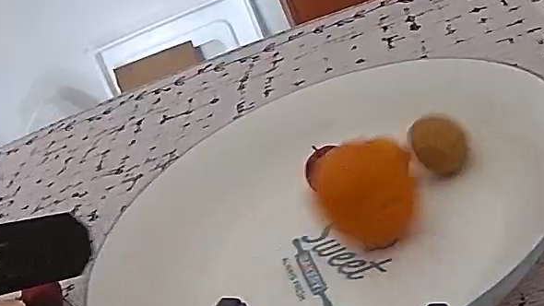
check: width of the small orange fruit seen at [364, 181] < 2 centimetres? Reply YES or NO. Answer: NO
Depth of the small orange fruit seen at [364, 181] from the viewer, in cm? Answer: 27.0 centimetres
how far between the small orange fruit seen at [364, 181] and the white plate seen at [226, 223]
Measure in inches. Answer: 3.4 inches
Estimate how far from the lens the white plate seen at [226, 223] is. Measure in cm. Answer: 32.4 centimetres
